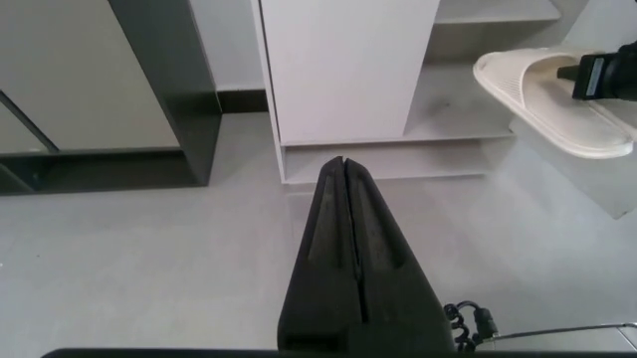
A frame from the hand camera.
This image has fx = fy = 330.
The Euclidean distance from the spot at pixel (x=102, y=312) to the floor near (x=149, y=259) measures 11.2 cm.
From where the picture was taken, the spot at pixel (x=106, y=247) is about 63.0 cm away.
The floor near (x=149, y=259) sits 61.6 cm from the camera.
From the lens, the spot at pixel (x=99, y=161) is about 71.3 cm away.
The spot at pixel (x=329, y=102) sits 53.0 cm from the camera.
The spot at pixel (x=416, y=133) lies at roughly 60.8 cm from the camera.
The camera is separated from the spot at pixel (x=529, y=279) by 58.8 cm.
